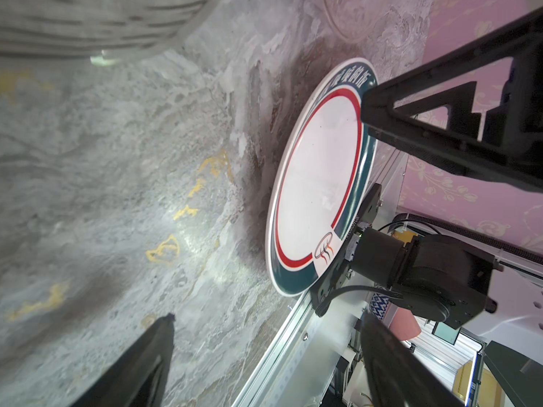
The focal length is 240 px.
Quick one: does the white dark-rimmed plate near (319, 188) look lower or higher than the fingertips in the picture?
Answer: higher
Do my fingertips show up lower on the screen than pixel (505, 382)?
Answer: no
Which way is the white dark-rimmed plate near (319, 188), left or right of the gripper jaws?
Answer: right
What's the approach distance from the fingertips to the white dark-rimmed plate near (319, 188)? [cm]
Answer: 13.5
